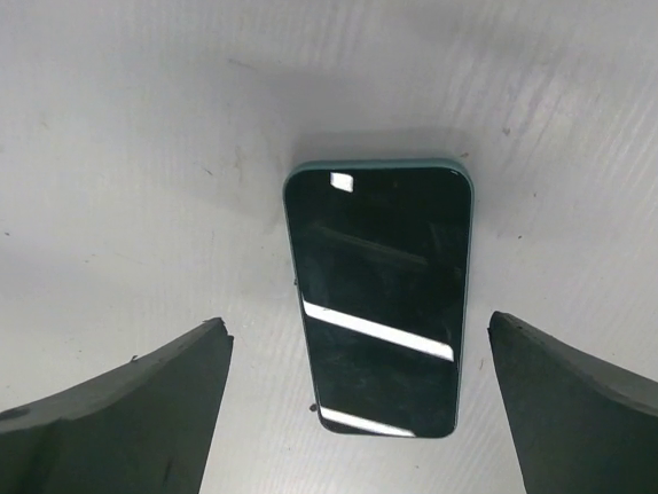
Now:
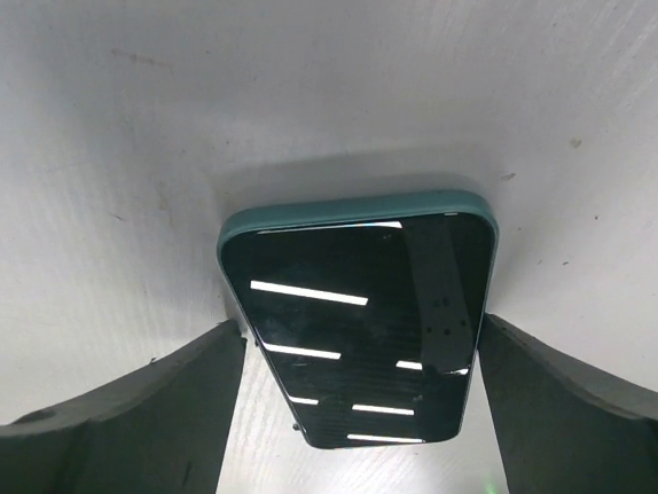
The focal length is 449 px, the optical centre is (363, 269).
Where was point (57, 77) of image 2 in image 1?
[197, 75]
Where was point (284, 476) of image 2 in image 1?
[293, 481]
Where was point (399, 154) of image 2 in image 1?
[389, 135]
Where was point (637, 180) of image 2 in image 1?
[559, 165]
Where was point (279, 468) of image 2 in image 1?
[289, 467]
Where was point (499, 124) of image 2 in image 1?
[452, 116]
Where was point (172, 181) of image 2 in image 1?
[246, 147]
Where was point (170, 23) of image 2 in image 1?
[262, 46]
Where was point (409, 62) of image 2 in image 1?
[393, 72]
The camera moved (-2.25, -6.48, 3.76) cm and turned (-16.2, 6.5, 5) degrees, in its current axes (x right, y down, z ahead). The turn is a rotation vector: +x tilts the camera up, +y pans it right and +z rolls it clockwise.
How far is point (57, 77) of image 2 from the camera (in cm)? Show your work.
Match in image 1: (197, 75)
Lens distortion: small
Corrected for the turn = (197, 75) rotated by (16.2, -6.5, -5) degrees = (69, -97)
Parallax in y = -97 - 77 = -174 px
Pixels from centre = -97 - 269 = -366 px
Depth = (focal length * move down - pixels from centre * move ahead) / parallax = (449 * (-6.48) - (-366) * 3.76) / (-174) = (-2909.52 - (-1376.16)) / (-174) = -1533.36 / (-174) = 8.8 cm
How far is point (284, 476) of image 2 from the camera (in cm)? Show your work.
Match in image 1: (293, 481)
Lens distortion: small
Corrected for the turn = (293, 481) rotated by (16.2, -6.5, -5) degrees = (260, 350)
Parallax in y = 350 - 476 = -126 px
Pixels from centre = 350 - 269 = 81 px
Depth = (focal length * move down - pixels from centre * move ahead) / parallax = (449 * (-6.48) - 81 * 3.76) / (-126) = (-2909.52 - 304.56) / (-126) = -3214.08 / (-126) = 25.5 cm
